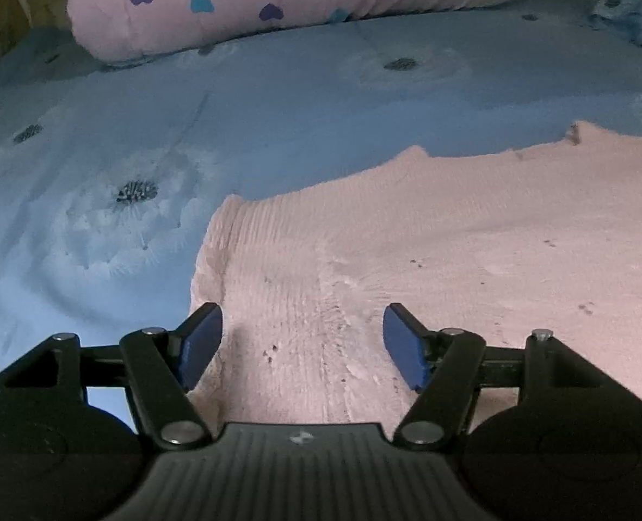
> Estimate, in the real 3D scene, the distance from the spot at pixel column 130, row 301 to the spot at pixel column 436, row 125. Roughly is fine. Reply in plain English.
Straight line: 12 inches.
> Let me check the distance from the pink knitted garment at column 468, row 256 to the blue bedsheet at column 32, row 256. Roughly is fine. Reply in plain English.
About 14 inches apart.
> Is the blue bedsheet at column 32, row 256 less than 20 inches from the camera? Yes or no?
yes
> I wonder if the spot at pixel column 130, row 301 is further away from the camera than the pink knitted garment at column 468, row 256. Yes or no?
yes
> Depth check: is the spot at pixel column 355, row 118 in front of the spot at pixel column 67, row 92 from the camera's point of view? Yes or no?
yes
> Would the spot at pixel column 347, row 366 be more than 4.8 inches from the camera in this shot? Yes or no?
yes
